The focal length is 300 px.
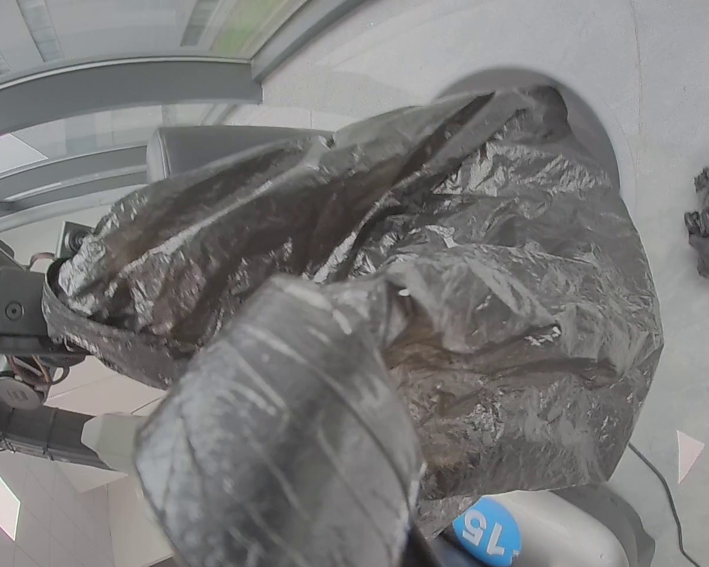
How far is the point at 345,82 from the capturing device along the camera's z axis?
2.342 feet

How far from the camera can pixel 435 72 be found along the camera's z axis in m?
0.509

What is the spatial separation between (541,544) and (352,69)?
0.943 meters

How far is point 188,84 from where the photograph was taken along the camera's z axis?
3.041ft

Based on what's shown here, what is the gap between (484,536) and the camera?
10.29 inches

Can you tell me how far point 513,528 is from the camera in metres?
0.240

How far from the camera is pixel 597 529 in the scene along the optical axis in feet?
0.612

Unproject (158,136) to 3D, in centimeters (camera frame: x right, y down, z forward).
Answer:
(-29.2, -23.1, 40.2)

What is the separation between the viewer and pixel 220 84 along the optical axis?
992mm

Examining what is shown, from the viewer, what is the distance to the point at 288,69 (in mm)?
909

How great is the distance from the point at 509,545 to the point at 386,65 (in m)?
0.845

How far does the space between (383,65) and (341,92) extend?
156mm

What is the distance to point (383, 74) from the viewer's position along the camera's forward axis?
611 millimetres

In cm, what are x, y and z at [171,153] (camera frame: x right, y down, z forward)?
(-25.4, -18.9, 38.6)

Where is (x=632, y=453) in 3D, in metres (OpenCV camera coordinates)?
(0.429, 0.240, 0.309)
